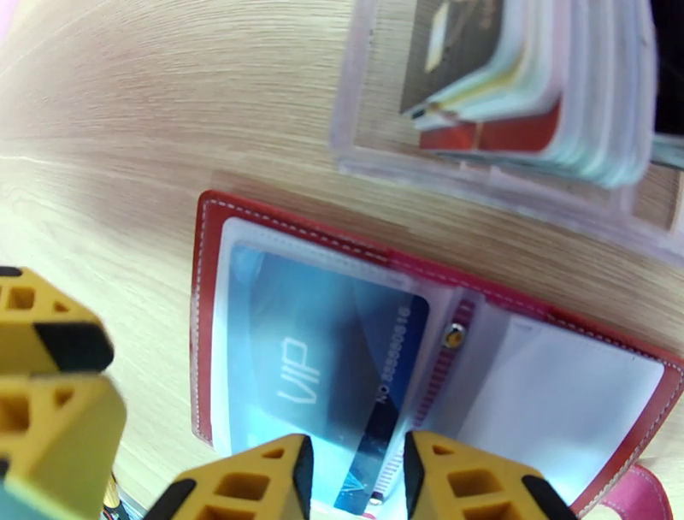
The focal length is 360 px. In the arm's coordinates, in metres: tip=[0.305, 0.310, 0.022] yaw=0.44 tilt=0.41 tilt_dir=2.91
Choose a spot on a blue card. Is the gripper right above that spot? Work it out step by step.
Blue card: at (324, 359)
Spot straight below the gripper: (367, 437)
Error right in the picture ≈ -0.012 m
Error up in the picture ≈ 0.024 m
Picture right, in the arm's axes = (cos(yaw), sin(yaw)) = (cos(0.44), sin(0.44)) = (0.905, 0.426)
Picture up, in the arm's axes = (-sin(yaw), cos(yaw)) = (-0.426, 0.905)
Move = error right × picture right + error up × picture up = -0.012 × (0.905, 0.426) + 0.024 × (-0.426, 0.905) = (-0.021, 0.017) m
New position = tip + move = (0.305, 0.310) + (-0.021, 0.017) = (0.284, 0.327) m
Distance to move = √((-0.021)² + 0.017²) = 0.027 m
Lined up (within 0.02 m)? 0.027 ≥ 0.02, so no
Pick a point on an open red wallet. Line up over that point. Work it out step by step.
Open red wallet: at (204, 343)
Spot straight below the gripper: (367, 437)
Error right in the picture ≈ -0.056 m
Error up in the picture ≈ 0.020 m
Picture right, in the arm's axes = (cos(yaw), sin(yaw)) = (cos(0.44), sin(0.44)) = (0.905, 0.426)
Picture up, in the arm's axes = (-sin(yaw), cos(yaw)) = (-0.426, 0.905)
Move = error right × picture right + error up × picture up = -0.056 × (0.905, 0.426) + 0.020 × (-0.426, 0.905) = (-0.059, -0.006) m
New position = tip + move = (0.305, 0.310) + (-0.059, -0.006) = (0.246, 0.304) m
Distance to move = √((-0.059)² + (-0.006)²) = 0.059 m
Already lined up (within 0.02 m)? 0.059 ≥ 0.02, so no
